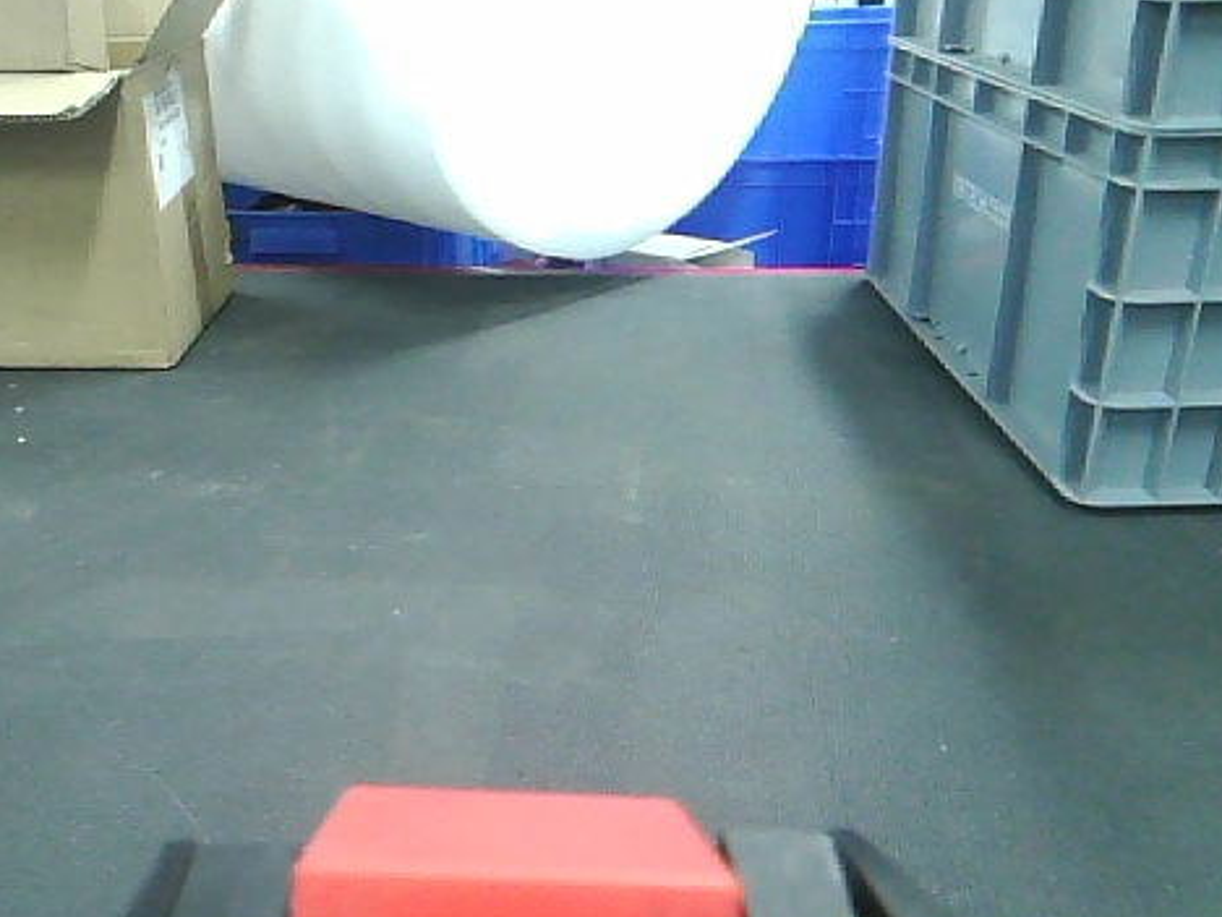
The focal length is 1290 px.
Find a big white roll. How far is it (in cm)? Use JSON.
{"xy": [549, 118], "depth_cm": 113.3}
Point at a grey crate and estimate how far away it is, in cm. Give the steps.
Position in the image: (1116, 286)
Opposite edges: (1100, 118), (1100, 505)
Size in pixels = 505 − 118 = 387 px
True size ≈ 22.4 cm
Depth = focal length × true size ÷ size in pixels = 1290 × 22.4 ÷ 387 = 74.7 cm
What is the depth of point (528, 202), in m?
1.151
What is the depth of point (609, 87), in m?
1.164
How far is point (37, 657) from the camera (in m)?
0.687
